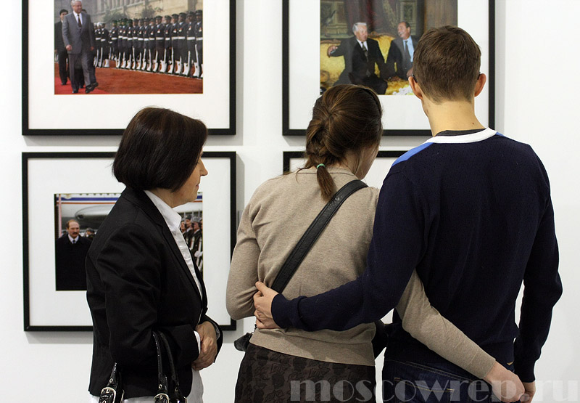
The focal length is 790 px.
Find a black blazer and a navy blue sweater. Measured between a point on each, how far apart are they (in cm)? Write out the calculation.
Black blazer: pixel (140, 298), depth: about 209.4 cm
Navy blue sweater: pixel (454, 250), depth: about 208.7 cm
Gap across the image: about 83.8 cm
Depth gap = 209.4 - 208.7 = 0.7 cm
Straight-line distance = sqrt(gap across the image^2 + depth gap^2) = sqrt(83.8^2 + 0.7^2) = 83.8 cm
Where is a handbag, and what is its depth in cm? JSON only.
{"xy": [306, 246], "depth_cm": 223.4}
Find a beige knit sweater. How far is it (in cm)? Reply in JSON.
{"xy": [328, 272], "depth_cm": 222.7}
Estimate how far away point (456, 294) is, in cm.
212.6
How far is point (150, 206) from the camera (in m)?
2.245
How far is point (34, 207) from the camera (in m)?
3.209
